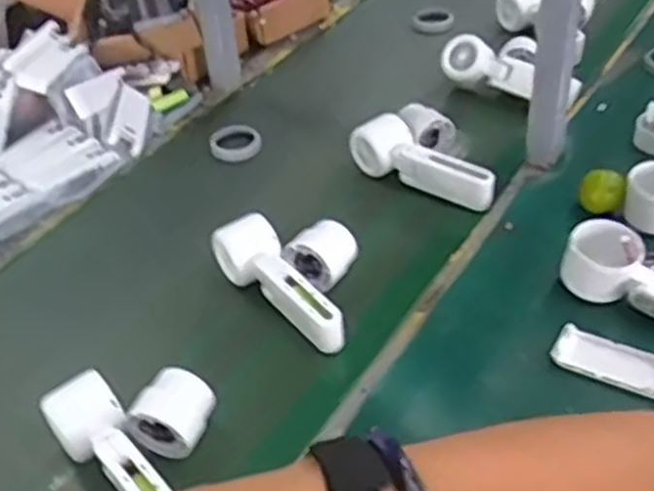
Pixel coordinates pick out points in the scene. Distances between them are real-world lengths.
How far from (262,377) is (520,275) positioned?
9.93 inches

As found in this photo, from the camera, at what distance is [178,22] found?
3.183 ft

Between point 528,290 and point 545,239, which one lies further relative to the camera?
point 545,239

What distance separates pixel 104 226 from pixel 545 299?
50.2 centimetres

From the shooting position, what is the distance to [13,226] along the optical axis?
83.6 cm

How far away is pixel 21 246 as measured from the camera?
32.96 inches

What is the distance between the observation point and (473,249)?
2.392 ft

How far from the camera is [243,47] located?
1.109m

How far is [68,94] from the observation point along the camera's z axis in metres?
0.938

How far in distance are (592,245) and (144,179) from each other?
20.42 inches

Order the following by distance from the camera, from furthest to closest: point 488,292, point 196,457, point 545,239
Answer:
point 545,239 > point 488,292 > point 196,457

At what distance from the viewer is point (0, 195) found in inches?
33.79

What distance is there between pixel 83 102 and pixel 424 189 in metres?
0.423

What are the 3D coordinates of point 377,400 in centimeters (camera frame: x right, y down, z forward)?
(4.0, 12.3, 61.9)

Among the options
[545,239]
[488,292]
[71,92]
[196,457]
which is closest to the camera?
[196,457]

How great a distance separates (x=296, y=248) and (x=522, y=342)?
218mm

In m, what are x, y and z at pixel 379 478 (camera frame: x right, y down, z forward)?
(0.022, 0.096, 0.321)

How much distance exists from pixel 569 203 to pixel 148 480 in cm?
49.4

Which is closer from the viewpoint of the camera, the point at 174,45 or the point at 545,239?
the point at 545,239

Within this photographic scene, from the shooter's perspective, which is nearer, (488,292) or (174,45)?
(488,292)

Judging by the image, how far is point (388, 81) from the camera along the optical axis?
3.785 ft

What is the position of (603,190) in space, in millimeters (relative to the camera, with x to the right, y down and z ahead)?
(261, -52, 741)

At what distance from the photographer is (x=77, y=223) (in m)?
0.882
